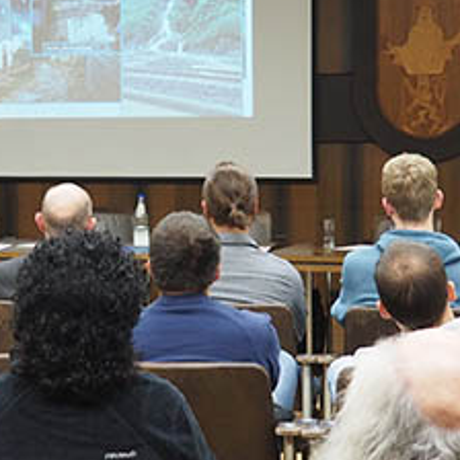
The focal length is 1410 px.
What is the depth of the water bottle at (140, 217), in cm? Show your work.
Edges: (141, 193), (141, 250)
True size: about 30.2 cm
Size in the image = 250 - 193 = 57 px
Depth = focal length * true size / size in the image = 1410 * 30.2 / 57 = 747.1 cm
